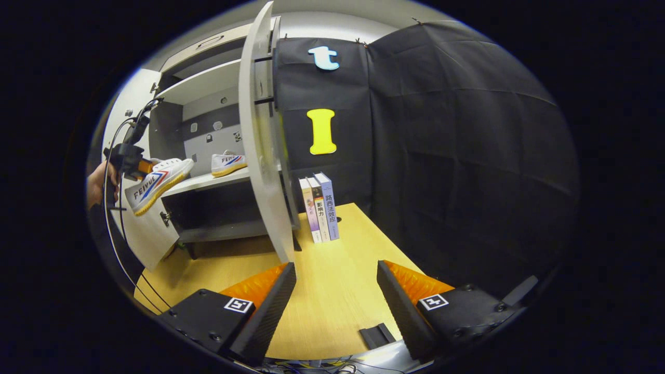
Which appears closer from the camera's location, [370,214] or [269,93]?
[269,93]

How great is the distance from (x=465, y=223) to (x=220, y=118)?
1184mm

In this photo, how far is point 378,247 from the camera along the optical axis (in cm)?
52.4

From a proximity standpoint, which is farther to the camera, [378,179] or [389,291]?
[378,179]

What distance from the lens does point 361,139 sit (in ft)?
3.311

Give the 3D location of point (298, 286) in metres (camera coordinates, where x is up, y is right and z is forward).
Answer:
(-0.313, -0.098, 0.397)

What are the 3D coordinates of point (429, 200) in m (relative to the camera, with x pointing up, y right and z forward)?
(-0.049, 0.477, 0.707)

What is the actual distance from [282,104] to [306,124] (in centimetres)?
19.4

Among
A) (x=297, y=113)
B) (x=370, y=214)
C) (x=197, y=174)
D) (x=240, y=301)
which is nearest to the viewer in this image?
(x=240, y=301)

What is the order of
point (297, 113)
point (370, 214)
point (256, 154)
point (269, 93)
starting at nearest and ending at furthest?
point (256, 154) < point (269, 93) < point (297, 113) < point (370, 214)

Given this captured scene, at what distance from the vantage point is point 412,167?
2.531ft

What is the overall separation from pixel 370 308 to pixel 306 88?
1125 millimetres

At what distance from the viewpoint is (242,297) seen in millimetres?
72

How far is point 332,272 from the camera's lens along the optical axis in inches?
17.36

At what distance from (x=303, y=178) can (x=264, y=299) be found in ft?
2.891

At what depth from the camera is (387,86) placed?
29.11 inches

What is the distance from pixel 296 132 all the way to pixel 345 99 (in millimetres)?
396

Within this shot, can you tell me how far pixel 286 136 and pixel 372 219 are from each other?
897mm

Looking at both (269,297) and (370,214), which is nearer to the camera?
(269,297)

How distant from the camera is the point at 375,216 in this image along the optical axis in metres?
1.177

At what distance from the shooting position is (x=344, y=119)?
919 mm

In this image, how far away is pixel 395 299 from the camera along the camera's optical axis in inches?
3.20

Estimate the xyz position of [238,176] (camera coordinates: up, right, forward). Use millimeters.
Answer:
(47, -267, 412)
